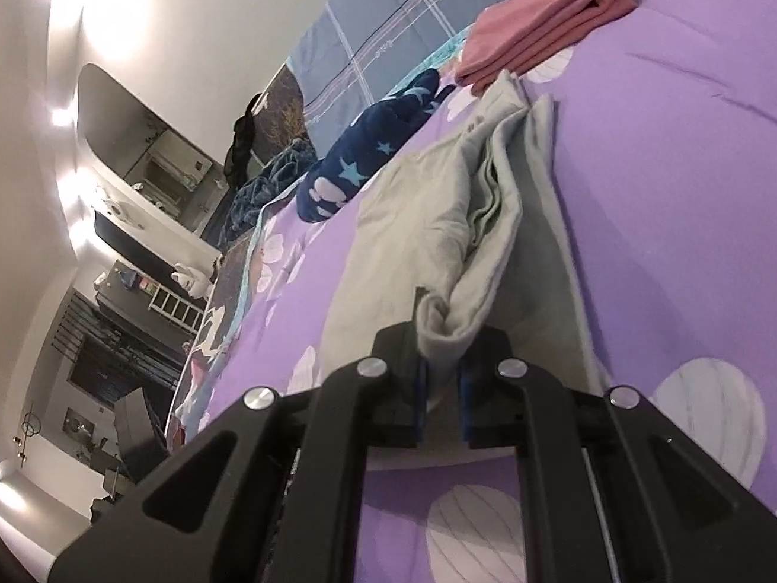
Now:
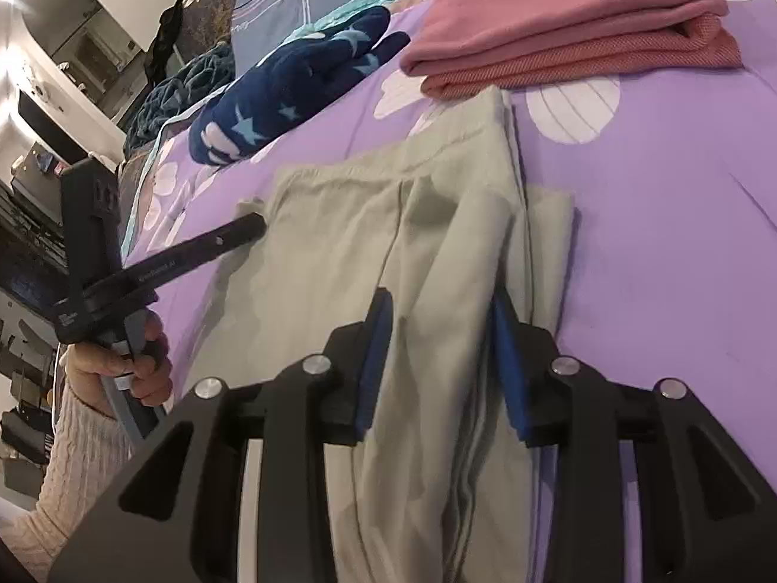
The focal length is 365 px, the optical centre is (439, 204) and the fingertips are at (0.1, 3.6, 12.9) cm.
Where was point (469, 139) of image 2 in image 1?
[499, 97]
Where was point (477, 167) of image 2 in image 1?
[503, 102]
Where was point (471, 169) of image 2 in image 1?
[501, 104]
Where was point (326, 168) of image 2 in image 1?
[424, 147]
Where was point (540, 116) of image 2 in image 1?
[534, 78]
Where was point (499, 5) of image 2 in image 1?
[501, 33]
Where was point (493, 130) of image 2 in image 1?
[508, 86]
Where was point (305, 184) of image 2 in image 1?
[412, 160]
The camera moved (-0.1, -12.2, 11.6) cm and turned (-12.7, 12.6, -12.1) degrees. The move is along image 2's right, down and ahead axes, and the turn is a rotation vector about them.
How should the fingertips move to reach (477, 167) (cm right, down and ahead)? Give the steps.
Match in image 1: (503, 102)
Lens distortion: small
With the camera's turn undone = (503, 102) rotated by (12.7, -12.6, 12.1) degrees = (455, 20)
Shift in y = 20 - 167 = -147 px
Pixels from centre = 20 - 204 = -184 px
Depth = (focal length * move down - pixels from centre * move ahead) / shift = (365 * (-12.2) - (-184) * 11.6) / (-147) = (-4453 - (-2134.4)) / (-147) = -2318.6 / (-147) = 15.8 cm
Right of the camera = (x - centre x) * depth / focal length = (477 - 439) * 15.8 / 365 = 1.6 cm
Down from the camera = (y - centre y) * depth / focal length = (167 - 204) * 15.8 / 365 = -1.6 cm
From the fingertips = (right, down, depth) - fingertips = (1.6, -1.6, 15.8) - (0.1, 3.6, 12.9) = (1.5, -5.2, 2.9) cm
Would closing now pinch that exact spot? no
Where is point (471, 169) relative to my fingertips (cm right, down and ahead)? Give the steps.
Match in image 1: (501, 104)
Lens distortion: small
With the camera's turn undone = (501, 104) rotated by (12.7, -12.6, 12.1) degrees = (452, 21)
Shift in y = 21 - 169 = -148 px
Pixels from centre = 21 - 204 = -183 px
Depth = (focal length * move down - pixels from centre * move ahead) / shift = (365 * (-12.2) - (-183) * 11.6) / (-148) = (-4453 - (-2122.8)) / (-148) = -2330.2 / (-148) = 15.7 cm
Right of the camera = (x - centre x) * depth / focal length = (471 - 439) * 15.7 / 365 = 1.4 cm
Down from the camera = (y - centre y) * depth / focal length = (169 - 204) * 15.7 / 365 = -1.5 cm
From the fingertips = (right, down, depth) - fingertips = (1.4, -1.5, 15.7) - (0.1, 3.6, 12.9) = (1.3, -5.1, 2.8) cm
Would closing now pinch that exact spot? no
